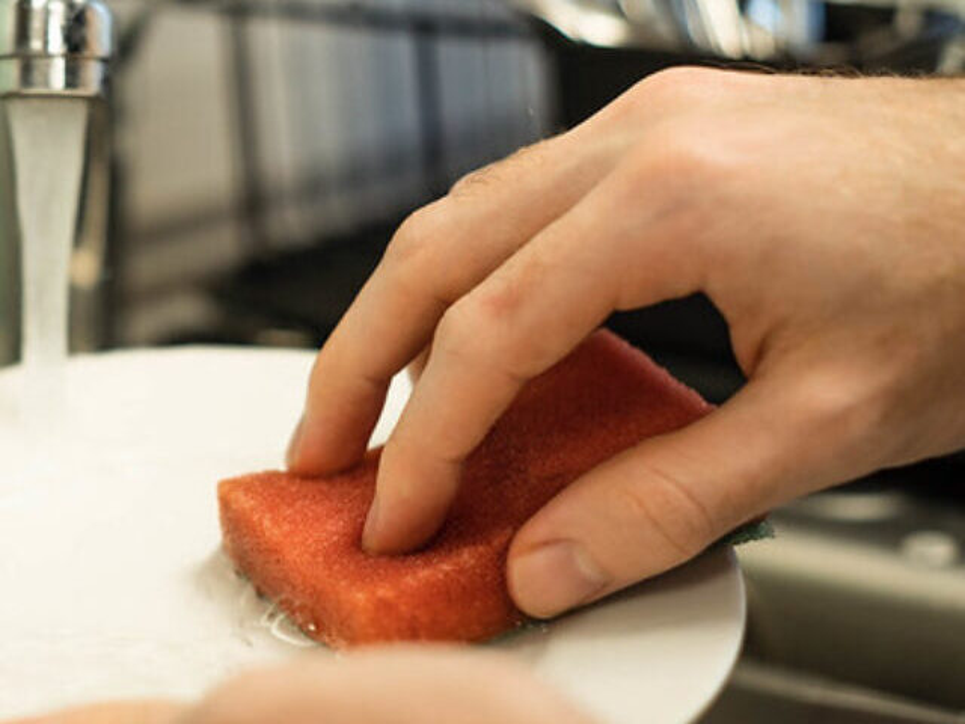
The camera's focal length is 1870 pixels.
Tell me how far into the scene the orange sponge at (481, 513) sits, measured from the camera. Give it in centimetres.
It's roughly 35 cm from the lens.
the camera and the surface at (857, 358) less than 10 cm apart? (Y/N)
N
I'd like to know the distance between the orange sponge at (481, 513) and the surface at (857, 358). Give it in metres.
Straight line: 0.08 m.
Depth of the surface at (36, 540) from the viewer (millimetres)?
Roughly 376 mm.
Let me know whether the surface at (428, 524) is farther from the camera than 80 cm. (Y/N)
N
